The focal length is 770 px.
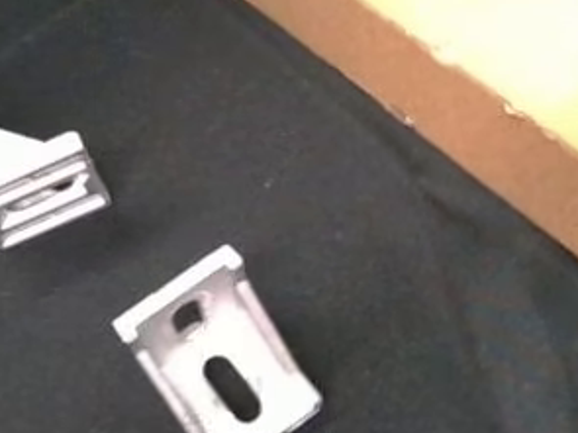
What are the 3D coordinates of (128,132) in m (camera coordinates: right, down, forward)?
(-0.055, -0.029, 0.261)

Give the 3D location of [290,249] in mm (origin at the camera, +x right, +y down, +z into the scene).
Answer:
(0, 10, 239)

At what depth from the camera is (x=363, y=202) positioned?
0.247m

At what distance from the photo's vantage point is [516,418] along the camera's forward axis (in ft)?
0.704

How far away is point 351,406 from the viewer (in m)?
0.216

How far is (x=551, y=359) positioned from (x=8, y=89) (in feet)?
0.654

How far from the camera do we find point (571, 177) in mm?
216

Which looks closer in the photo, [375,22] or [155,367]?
[155,367]

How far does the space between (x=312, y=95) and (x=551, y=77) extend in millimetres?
76

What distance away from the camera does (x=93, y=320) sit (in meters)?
0.229

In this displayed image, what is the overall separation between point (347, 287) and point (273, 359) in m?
0.034

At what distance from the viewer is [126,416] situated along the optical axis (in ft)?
0.706

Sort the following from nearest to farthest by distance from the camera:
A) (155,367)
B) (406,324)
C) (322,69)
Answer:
1. (155,367)
2. (406,324)
3. (322,69)

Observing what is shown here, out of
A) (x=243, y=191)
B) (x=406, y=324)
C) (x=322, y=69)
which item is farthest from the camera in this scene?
(x=322, y=69)

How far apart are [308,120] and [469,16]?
0.221 feet

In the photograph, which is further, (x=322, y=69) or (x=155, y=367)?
(x=322, y=69)

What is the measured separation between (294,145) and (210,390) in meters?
0.088

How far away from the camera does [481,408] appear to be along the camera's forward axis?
0.708 feet

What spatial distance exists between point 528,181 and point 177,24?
5.27 inches

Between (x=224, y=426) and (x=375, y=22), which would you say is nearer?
(x=224, y=426)

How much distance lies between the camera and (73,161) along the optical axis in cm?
21.9

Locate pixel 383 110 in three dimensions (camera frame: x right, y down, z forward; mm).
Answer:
(30, -34, 263)

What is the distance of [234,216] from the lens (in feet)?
0.805
